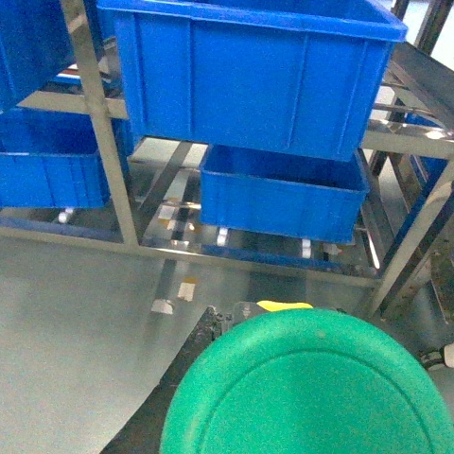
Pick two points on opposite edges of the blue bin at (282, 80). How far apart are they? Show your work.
Physical size ≈ 32.0 cm
Edges: (123, 80), (380, 80)
Apparent size = 380 − 123 = 257 px
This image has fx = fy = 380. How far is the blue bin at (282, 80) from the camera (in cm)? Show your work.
Depth = focal length × physical size / apparent size = 380 × 32.0 / 257 = 47.3 cm
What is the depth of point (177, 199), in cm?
146.9
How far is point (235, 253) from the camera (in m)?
0.981
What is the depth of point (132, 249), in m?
0.982
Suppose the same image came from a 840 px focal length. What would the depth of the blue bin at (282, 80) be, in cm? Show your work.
Depth = focal length × physical size / apparent size = 840 × 32.0 / 257 = 104.6 cm
